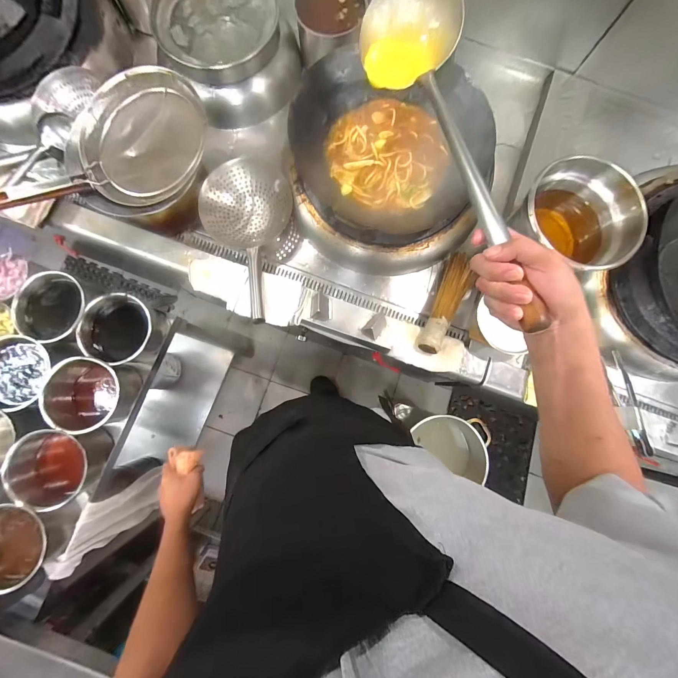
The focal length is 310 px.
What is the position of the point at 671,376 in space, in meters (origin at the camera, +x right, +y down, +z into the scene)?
(0.840, 0.093, 0.771)

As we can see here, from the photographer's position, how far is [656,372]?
30.72 inches

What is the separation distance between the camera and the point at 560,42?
32.94 inches

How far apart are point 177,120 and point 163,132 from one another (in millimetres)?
42

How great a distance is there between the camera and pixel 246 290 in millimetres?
738

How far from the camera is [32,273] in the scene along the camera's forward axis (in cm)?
68.0

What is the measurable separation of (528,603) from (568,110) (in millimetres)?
1155

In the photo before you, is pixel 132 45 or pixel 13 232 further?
pixel 13 232

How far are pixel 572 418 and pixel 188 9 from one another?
1.15 metres

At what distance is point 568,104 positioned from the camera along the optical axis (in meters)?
0.84

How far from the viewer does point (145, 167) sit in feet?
2.22

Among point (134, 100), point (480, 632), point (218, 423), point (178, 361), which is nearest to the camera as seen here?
point (480, 632)

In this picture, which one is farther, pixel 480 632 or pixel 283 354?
pixel 283 354

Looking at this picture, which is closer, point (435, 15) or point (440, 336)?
point (435, 15)

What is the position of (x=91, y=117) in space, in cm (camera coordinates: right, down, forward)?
(-52.9, -47.2, 65.2)

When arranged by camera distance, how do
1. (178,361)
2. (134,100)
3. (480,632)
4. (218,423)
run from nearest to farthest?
(480,632) → (134,100) → (178,361) → (218,423)

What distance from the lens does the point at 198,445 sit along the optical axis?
124.8 cm

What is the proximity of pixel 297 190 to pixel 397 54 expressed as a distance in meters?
0.37

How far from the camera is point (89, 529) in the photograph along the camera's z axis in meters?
0.71

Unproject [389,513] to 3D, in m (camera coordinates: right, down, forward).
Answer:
(0.038, 0.131, 0.230)

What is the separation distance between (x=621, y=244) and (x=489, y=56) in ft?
2.54

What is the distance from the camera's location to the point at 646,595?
155 mm

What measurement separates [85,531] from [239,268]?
0.70 metres
